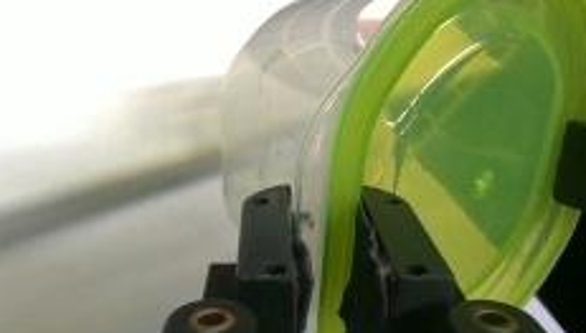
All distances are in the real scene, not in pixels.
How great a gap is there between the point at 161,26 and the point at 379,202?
443mm

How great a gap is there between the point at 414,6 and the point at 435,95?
5.1cm

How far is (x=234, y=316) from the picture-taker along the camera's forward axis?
7.0cm

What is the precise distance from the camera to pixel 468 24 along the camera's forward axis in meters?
0.141

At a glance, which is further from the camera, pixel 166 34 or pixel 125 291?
pixel 166 34

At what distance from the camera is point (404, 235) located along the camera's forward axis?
0.089 meters

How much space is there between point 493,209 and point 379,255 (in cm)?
9.5

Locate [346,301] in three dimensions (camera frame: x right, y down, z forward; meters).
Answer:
(0.010, 0.025, 0.101)

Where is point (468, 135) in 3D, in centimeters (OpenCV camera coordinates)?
(4.9, -0.8, 15.8)

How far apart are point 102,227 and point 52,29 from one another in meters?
0.187

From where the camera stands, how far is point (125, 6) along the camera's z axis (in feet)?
1.638

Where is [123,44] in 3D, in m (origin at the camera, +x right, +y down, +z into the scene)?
(-0.143, -0.102, 0.468)

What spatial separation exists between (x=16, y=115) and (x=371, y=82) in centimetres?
34.1

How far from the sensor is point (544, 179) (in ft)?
0.554

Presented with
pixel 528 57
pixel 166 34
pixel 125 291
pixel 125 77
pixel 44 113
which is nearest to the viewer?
pixel 528 57

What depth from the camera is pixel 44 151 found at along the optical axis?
36.3 centimetres

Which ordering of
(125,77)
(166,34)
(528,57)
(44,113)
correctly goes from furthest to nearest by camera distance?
(166,34), (125,77), (44,113), (528,57)

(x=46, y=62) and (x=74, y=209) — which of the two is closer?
(x=74, y=209)

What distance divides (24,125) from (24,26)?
10.3 centimetres

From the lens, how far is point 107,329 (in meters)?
0.311

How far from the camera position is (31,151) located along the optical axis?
1.176 ft

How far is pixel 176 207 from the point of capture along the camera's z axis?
15.16 inches

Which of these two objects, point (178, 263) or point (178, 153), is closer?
point (178, 263)
